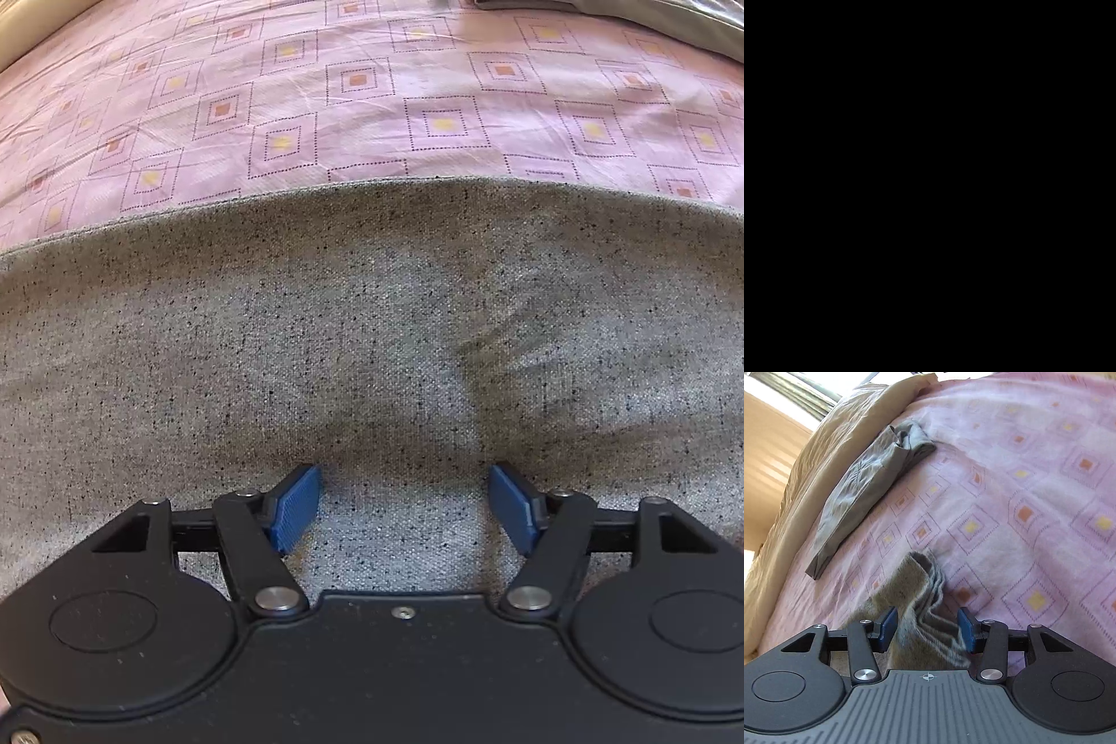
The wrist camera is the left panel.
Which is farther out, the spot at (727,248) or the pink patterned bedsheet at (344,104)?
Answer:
The more distant is the pink patterned bedsheet at (344,104).
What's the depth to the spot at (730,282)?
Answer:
About 14cm.
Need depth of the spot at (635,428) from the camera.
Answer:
The camera is 14cm from the spot at (635,428).
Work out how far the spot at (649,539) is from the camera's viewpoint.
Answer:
It's 7cm away.
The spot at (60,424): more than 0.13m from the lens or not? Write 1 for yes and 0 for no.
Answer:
1
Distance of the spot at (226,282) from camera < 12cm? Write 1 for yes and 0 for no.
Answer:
0
